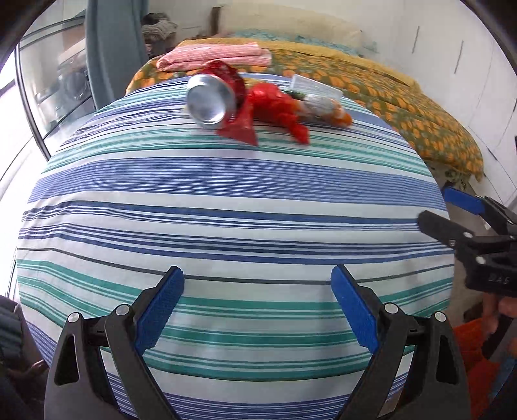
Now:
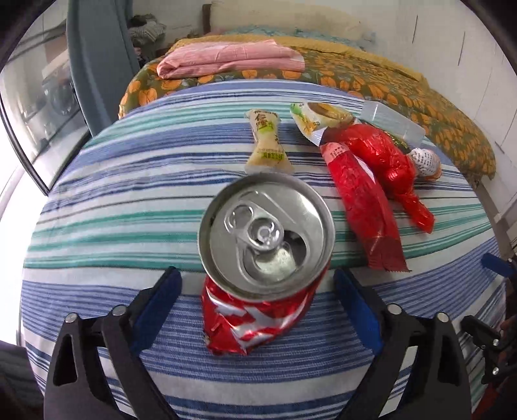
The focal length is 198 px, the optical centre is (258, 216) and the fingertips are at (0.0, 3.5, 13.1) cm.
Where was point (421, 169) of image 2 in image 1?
[312, 108]
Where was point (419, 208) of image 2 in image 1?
[297, 127]
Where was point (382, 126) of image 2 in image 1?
[295, 88]
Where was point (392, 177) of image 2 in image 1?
[271, 107]
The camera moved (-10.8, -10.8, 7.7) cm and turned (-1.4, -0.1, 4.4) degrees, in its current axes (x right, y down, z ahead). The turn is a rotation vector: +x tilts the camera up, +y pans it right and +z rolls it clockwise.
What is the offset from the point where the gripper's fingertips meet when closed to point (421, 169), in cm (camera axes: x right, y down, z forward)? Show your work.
In image 1: (312, 108)
Lens distortion: too large to triangulate
Depth by eye ≈ 15.0 cm
Right of the camera ≈ 17.1 cm
Down from the camera ≈ -4.9 cm
Offset = (right, down, depth) - fingertips = (17.1, -4.9, 15.0) - (0.0, 3.5, 13.1) = (17.1, -8.4, 1.9) cm
Between the fingers? no
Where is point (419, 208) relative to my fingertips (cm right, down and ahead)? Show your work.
In image 1: (297, 127)
Lens distortion: too large to triangulate
Depth by eye ≈ 13.6 cm
Right of the camera ≈ 14.8 cm
Down from the camera ≈ -0.7 cm
Offset = (right, down, depth) - fingertips = (14.8, -0.7, 13.6) - (0.0, 3.5, 13.1) = (14.8, -4.2, 0.5) cm
Between the fingers? no
